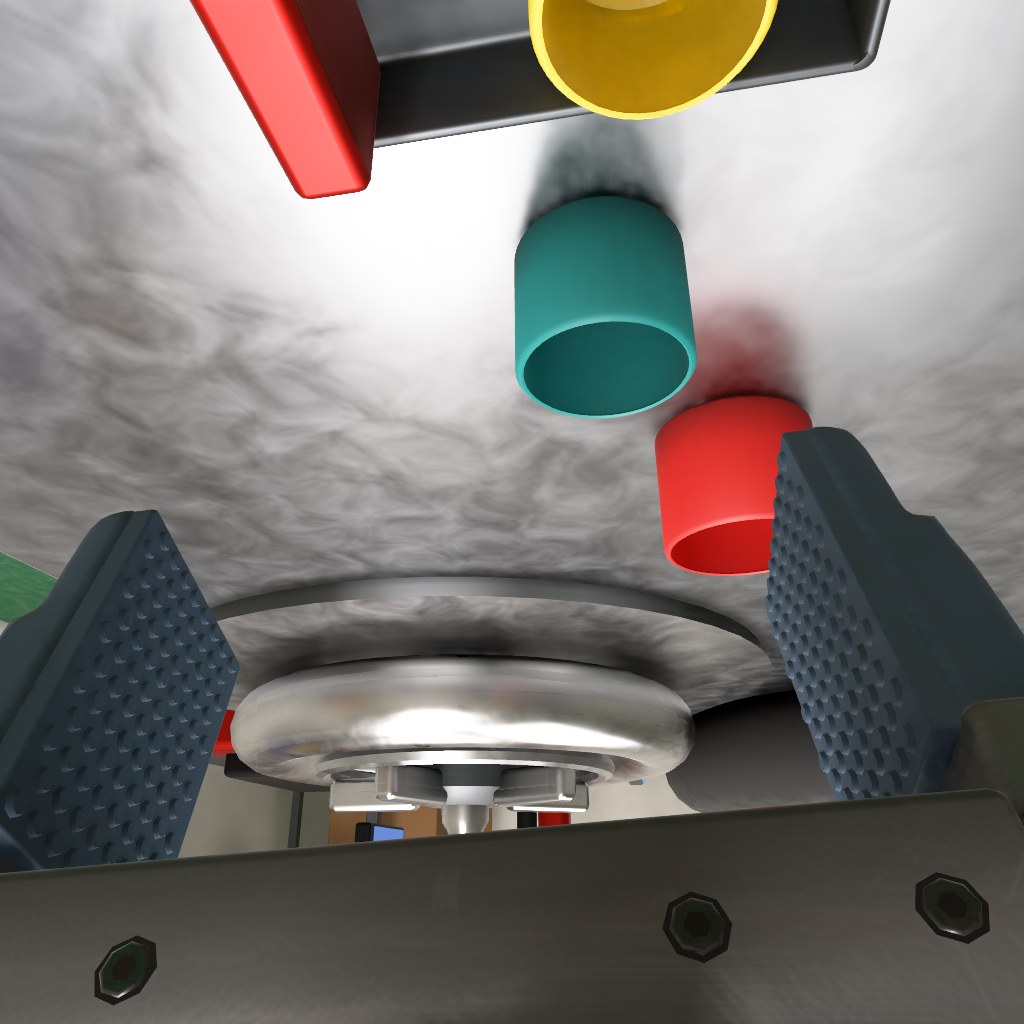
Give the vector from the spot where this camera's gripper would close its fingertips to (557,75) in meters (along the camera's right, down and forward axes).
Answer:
(0.019, -0.144, 0.116)

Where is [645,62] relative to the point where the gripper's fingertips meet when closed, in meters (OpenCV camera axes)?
(0.051, -0.162, 0.140)

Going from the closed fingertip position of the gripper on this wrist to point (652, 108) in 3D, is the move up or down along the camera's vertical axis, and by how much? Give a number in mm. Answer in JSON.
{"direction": "up", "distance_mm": 141}

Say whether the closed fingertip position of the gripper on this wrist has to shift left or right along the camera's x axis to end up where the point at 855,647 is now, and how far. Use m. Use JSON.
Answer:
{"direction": "right", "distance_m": 0.045}

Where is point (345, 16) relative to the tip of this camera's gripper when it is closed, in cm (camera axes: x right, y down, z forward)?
(-4.5, -15.9, 11.0)

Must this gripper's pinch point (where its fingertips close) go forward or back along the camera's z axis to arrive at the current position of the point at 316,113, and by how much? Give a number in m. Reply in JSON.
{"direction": "forward", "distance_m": 0.096}

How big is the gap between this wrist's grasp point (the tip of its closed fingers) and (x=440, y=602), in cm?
72.5

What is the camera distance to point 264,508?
68.8cm

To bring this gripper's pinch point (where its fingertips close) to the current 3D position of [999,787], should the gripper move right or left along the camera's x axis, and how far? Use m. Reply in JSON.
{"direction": "right", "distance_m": 0.048}

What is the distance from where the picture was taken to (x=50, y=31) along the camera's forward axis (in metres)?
0.297

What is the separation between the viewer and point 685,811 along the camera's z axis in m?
4.473

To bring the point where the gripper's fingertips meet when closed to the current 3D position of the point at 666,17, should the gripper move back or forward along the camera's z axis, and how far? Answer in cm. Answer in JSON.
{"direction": "forward", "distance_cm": 14.6}

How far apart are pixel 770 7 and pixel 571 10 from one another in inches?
2.96

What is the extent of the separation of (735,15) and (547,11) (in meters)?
0.060

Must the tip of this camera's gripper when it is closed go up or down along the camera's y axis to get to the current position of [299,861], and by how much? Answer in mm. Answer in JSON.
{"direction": "down", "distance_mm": 21}

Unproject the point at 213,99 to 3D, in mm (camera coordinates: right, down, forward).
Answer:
(-122, -168, 324)

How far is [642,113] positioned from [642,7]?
54 millimetres

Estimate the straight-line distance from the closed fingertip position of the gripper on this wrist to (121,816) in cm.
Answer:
6.2

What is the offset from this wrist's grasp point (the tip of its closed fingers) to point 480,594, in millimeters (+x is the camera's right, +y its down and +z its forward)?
(-28, 78, 702)

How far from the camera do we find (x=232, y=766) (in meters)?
2.433
